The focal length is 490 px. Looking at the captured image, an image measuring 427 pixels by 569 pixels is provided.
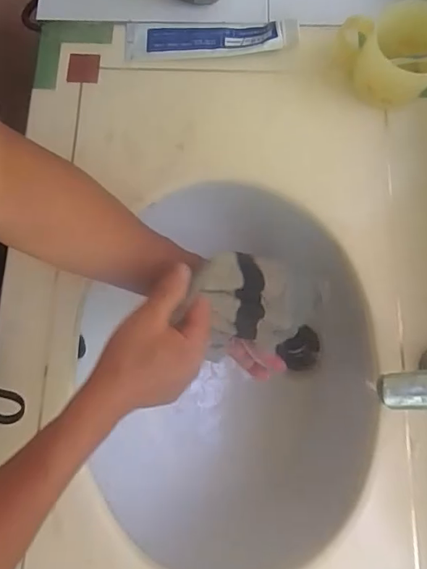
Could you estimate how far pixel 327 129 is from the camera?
0.626 meters

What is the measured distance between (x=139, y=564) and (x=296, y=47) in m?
0.585

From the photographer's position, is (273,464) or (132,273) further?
(273,464)

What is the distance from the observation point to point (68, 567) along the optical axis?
0.573 metres

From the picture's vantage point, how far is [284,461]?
2.178 feet

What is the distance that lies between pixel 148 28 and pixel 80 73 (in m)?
0.104

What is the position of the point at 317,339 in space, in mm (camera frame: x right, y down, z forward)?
(141, 64, 710)

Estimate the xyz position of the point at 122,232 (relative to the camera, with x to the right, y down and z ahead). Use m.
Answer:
(-0.085, -0.052, 0.452)

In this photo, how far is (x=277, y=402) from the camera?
69.8cm

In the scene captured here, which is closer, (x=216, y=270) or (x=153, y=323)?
(x=153, y=323)

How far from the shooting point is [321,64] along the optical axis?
22.10 inches

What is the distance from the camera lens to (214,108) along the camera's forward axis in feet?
1.874

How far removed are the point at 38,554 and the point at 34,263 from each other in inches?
11.39

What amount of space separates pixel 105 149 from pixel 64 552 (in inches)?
16.53

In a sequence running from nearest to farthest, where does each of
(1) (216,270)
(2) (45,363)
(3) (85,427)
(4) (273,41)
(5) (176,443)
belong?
(3) (85,427), (1) (216,270), (4) (273,41), (2) (45,363), (5) (176,443)

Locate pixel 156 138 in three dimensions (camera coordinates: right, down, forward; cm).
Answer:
(-6.9, -17.6, 55.5)

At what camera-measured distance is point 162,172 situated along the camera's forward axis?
550mm

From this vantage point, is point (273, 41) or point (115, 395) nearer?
point (115, 395)

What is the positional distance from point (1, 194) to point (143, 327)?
0.154 metres

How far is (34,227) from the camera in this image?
397 mm

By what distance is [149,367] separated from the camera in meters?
0.418

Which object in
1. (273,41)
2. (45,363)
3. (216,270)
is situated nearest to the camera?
(216,270)

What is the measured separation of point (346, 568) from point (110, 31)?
63.2 centimetres
